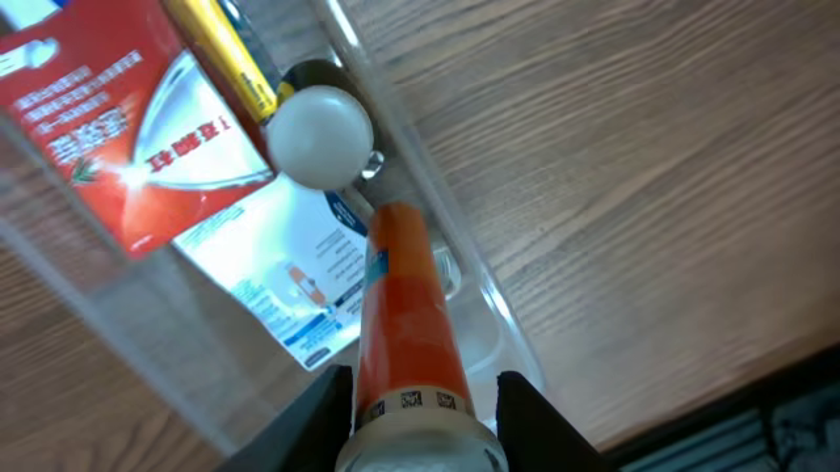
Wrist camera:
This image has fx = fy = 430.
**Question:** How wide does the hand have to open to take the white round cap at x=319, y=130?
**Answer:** 3 centimetres

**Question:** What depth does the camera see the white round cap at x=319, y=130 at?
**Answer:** 12 centimetres

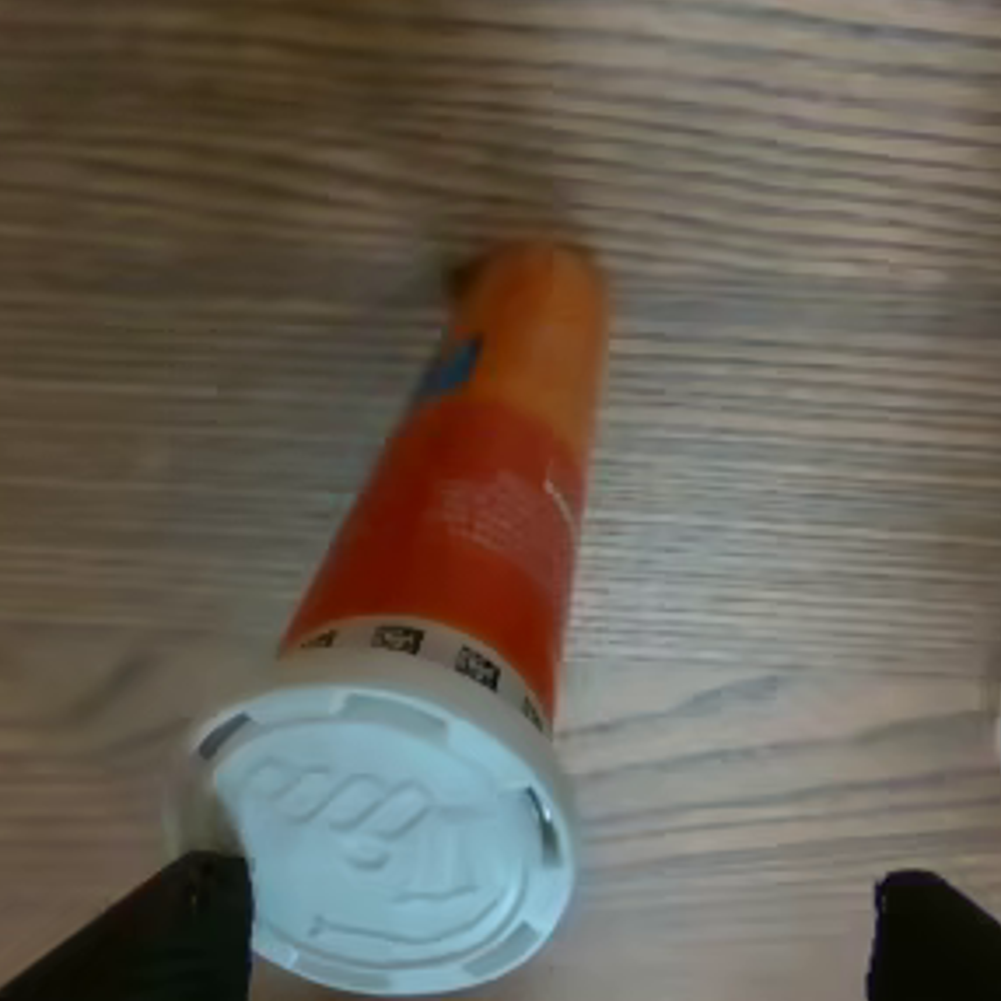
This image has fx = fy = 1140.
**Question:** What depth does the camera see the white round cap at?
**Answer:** 9 centimetres

